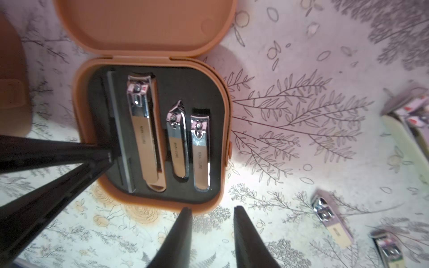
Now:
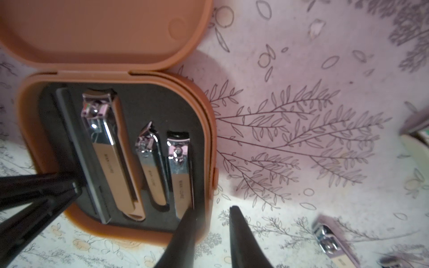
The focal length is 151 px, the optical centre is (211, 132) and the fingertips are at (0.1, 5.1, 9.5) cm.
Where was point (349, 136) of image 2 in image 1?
[340, 116]
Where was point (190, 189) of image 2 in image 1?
[207, 161]
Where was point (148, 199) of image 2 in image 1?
[171, 170]
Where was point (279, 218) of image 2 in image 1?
[282, 193]
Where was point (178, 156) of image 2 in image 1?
[199, 130]
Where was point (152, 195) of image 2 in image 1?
[173, 166]
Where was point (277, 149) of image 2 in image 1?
[281, 128]
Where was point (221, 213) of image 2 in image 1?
[231, 188]
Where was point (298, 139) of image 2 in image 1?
[298, 119]
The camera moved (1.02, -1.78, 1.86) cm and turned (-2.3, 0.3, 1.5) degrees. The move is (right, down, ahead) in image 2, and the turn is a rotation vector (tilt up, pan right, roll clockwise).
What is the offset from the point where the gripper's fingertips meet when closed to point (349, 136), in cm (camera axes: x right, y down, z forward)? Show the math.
In image 1: (340, 116)
Lens distortion: small
Corrected for the turn = (340, 116) rotated by (2.3, -0.3, -1.5) degrees = (339, 107)
Disparity in y = 107 - 136 = -29 px
Pixels from centre = 107 - 132 = -25 px
Depth = (focal length · move down - pixels from centre · move ahead) / disparity = (151 · (-1.78) - (-25) · 1.86) / (-29) = (-268.78 - (-46.5)) / (-29) = -222.28 / (-29) = 7.7 cm
Right of the camera = (x - centre x) · depth / focal length = (349 - 211) · 7.7 / 151 = 7.0 cm
Down from the camera = (y - centre y) · depth / focal length = (136 - 132) · 7.7 / 151 = 0.2 cm
From the fingertips = (right, down, depth) - fingertips = (7.0, 0.2, 7.7) - (0.1, 5.1, 9.5) = (6.9, -4.9, -1.8) cm
Would closing now pinch that exact spot? no
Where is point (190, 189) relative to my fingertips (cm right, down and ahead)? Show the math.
In image 1: (207, 161)
Lens distortion: small
Corrected for the turn = (207, 161) rotated by (2.3, -0.3, -1.5) degrees = (207, 155)
Disparity in y = 155 - 189 = -34 px
Pixels from centre = 155 - 132 = 23 px
Depth = (focal length · move down - pixels from centre · move ahead) / disparity = (151 · (-1.78) - 23 · 1.86) / (-34) = (-268.78 - 42.78) / (-34) = -311.56 / (-34) = 9.2 cm
Right of the camera ≈ -1.3 cm
Down from the camera ≈ 3.2 cm
From the fingertips = (right, down, depth) - fingertips = (-1.3, 3.2, 9.2) - (0.1, 5.1, 9.5) = (-1.4, -1.9, -0.3) cm
Would closing now pinch that exact spot? maybe
